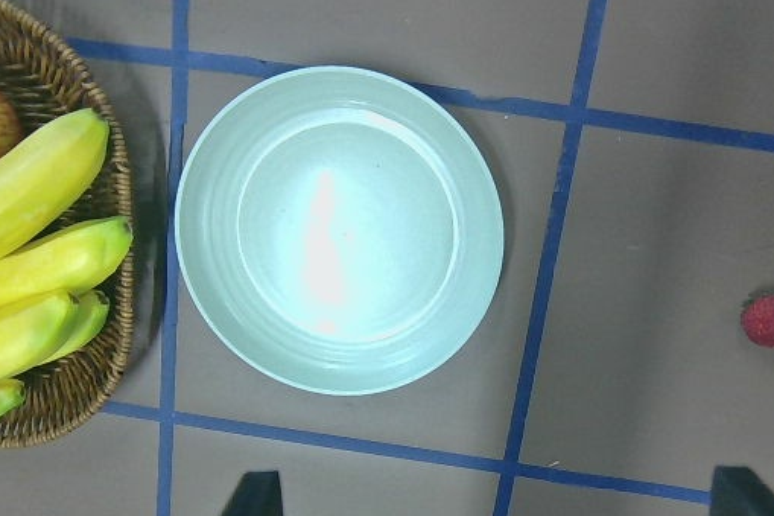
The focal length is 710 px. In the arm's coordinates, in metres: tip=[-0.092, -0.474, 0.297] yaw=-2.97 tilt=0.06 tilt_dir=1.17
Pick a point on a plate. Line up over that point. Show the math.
Plate: at (338, 215)
Where the gripper would land: (488, 257)
Offset right in the picture ≈ -0.092 m
Offset up in the picture ≈ 0.025 m
Picture right, in the arm's axes = (cos(yaw), sin(yaw)) = (cos(-2.97), sin(-2.97)) = (-0.985, -0.171)
Picture up, in the arm's axes = (-sin(yaw), cos(yaw)) = (0.171, -0.985)
Move = offset right · picture right + offset up · picture up = -0.092 · (-0.985, -0.171) + 0.025 · (0.171, -0.985) = (0.095, -0.009) m
New position = tip + move = (-0.092, -0.474) + (0.095, -0.009) = (0.003, -0.483) m
Length of the move = √(0.095² + (-0.009)²) = 0.095 m
Already lined up (within 0.02 m)? 0.095 ≥ 0.02, so no
